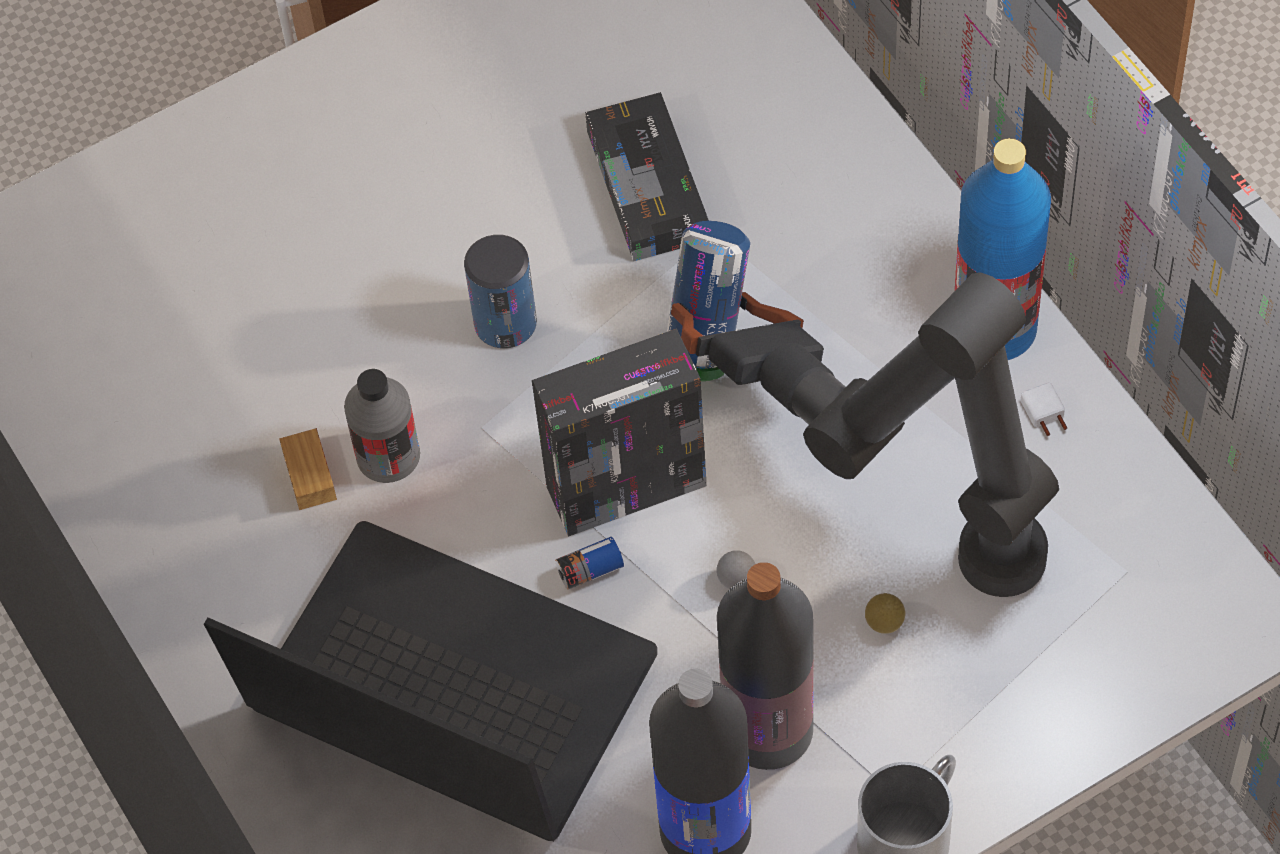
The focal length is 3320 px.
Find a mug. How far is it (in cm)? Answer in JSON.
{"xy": [906, 809], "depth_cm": 316.3}
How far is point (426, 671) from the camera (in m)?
3.251
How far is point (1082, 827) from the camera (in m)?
3.920
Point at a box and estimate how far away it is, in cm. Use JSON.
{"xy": [621, 431], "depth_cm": 320.3}
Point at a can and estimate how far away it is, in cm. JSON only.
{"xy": [500, 291], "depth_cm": 335.6}
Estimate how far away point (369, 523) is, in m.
3.340
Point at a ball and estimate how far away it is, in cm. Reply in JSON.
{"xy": [733, 567], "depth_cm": 326.4}
